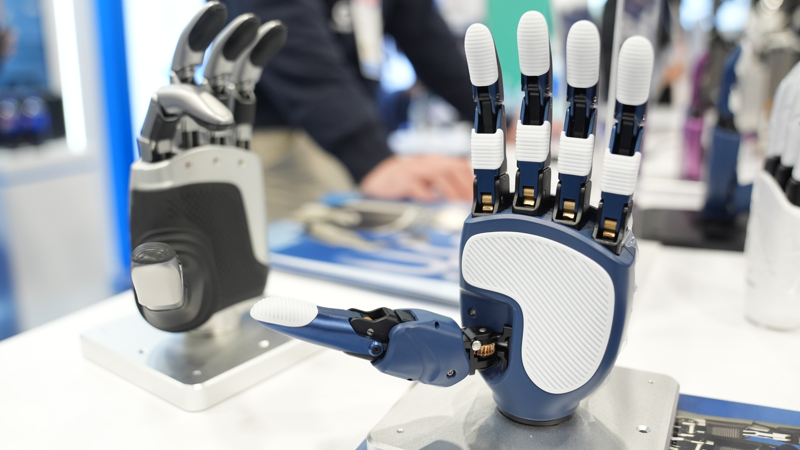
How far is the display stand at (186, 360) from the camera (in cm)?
42.1
